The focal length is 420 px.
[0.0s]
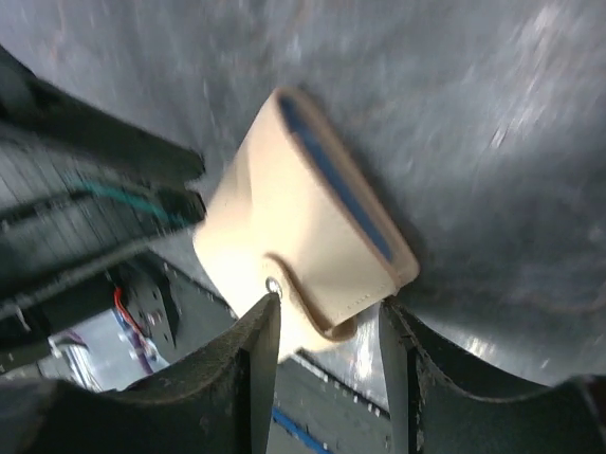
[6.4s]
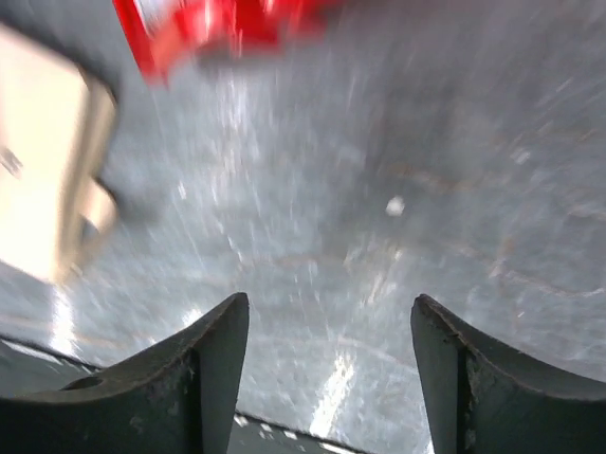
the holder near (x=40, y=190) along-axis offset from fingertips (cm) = 5.8
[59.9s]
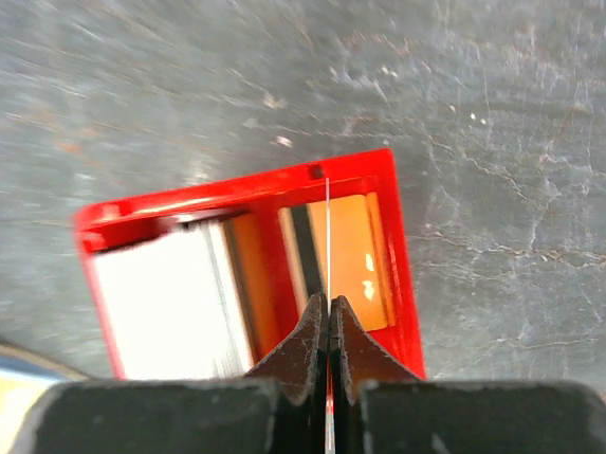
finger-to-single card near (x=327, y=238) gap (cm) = 10.9
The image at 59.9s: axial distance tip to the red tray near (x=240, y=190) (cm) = 5.9
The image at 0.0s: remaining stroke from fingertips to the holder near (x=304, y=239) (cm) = 1.4
